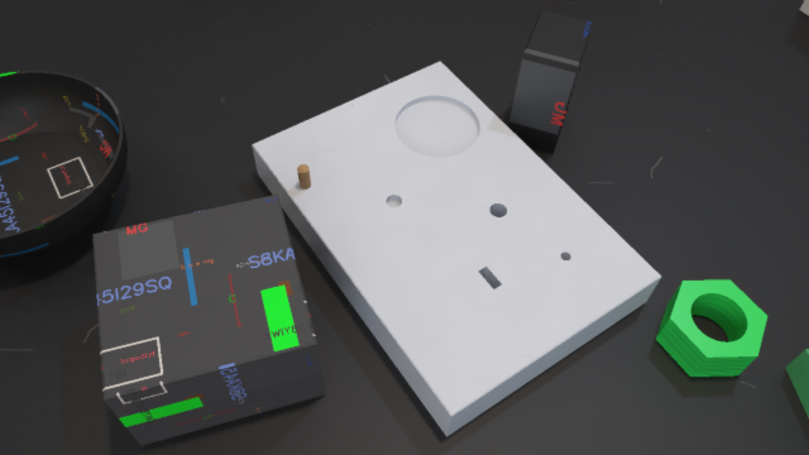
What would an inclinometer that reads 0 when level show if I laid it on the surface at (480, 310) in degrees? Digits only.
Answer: 0
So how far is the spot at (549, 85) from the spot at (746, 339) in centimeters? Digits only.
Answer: 12.6
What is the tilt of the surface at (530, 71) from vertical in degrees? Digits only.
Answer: 0
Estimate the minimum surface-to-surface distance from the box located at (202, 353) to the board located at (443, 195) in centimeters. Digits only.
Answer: 1.0
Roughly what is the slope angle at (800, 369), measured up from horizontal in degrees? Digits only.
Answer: 90
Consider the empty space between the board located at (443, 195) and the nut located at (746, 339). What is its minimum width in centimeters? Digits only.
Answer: 0.8
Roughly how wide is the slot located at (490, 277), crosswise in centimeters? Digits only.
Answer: 0.4
